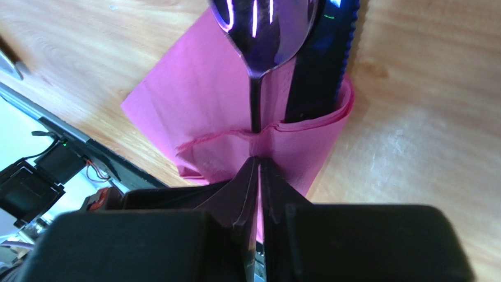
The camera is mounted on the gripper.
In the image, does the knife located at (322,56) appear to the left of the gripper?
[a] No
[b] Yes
[a] No
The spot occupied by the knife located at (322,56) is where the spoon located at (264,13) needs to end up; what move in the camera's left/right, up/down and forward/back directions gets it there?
0.7 inches to the right; 0.5 inches down; 0.2 inches forward
